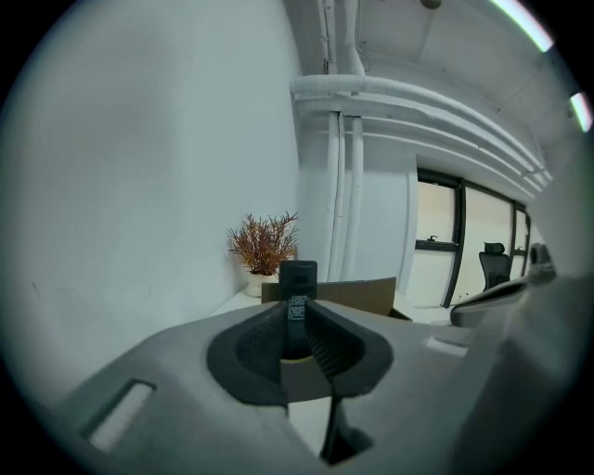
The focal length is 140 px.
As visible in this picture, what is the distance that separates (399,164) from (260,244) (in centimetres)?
143.9

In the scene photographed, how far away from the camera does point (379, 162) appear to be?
1097mm

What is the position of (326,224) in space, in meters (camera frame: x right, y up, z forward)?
(0.227, 0.088, 1.048)

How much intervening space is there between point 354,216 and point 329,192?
0.860 feet

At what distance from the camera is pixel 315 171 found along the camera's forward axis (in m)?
1.215

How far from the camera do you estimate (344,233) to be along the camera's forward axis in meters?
1.064

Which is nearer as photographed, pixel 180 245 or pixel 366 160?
pixel 180 245

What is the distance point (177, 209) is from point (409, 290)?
209.2cm

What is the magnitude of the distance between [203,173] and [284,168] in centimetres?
64.0

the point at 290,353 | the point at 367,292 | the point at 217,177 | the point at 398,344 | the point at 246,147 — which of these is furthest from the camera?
the point at 246,147

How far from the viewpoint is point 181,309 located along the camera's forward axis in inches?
9.33

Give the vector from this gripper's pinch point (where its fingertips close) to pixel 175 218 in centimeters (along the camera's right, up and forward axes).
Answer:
(-24.7, 8.7, 11.8)

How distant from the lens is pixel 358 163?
0.962 metres

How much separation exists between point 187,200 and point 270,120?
587 millimetres

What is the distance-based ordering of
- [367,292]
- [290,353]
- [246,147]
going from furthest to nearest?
[246,147] → [367,292] → [290,353]

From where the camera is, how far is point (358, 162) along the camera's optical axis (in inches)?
37.87

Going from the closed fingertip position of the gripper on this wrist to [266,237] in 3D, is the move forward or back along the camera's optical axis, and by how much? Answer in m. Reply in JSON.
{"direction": "forward", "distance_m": 0.282}

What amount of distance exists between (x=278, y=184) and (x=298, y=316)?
2.390 ft

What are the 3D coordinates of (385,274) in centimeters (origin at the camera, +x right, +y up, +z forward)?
(84.3, -36.5, 117.1)

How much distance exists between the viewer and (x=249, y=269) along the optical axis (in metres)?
0.424

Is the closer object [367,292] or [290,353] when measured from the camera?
[290,353]

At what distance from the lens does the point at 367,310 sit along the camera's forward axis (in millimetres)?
207

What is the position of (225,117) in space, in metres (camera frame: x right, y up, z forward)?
(-0.198, 0.331, 0.298)

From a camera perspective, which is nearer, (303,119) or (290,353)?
(290,353)

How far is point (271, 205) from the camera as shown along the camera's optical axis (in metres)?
0.697

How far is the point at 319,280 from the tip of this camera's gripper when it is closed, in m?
1.059

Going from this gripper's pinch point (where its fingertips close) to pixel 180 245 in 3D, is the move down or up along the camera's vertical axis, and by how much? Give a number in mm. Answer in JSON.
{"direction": "up", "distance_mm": 33}
